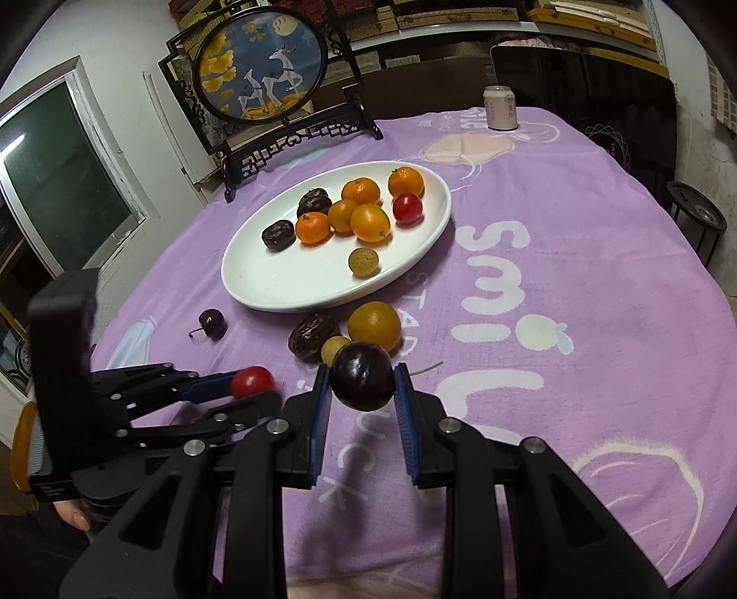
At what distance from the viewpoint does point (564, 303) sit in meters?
0.17

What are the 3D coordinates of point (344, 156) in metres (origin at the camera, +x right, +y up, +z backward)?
(-0.041, 0.292, -0.519)

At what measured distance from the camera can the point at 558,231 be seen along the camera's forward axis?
0.22 meters

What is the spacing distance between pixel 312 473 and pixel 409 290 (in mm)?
179

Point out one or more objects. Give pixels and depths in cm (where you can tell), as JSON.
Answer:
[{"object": "dark cherry", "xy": [363, 378], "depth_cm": 10.8}, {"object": "stool", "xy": [698, 216]}, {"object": "white can", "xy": [500, 108], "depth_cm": 39.9}, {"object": "black stand", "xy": [262, 73], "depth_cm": 44.6}]

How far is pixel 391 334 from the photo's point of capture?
0.587 ft

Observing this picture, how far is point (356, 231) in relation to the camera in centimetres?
26.4

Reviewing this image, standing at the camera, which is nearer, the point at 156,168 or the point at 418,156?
the point at 418,156

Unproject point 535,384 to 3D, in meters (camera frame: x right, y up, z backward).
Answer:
(0.103, -0.050, -0.143)

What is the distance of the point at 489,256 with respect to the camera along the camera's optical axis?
0.737 feet

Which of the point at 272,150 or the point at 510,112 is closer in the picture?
the point at 510,112

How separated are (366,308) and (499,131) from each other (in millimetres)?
490

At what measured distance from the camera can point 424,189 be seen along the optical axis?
29.5cm

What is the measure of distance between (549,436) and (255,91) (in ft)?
2.42

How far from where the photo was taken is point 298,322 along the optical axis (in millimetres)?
238

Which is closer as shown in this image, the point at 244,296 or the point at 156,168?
the point at 244,296

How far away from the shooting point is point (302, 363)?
0.689ft

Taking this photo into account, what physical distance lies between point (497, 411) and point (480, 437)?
3.41 inches
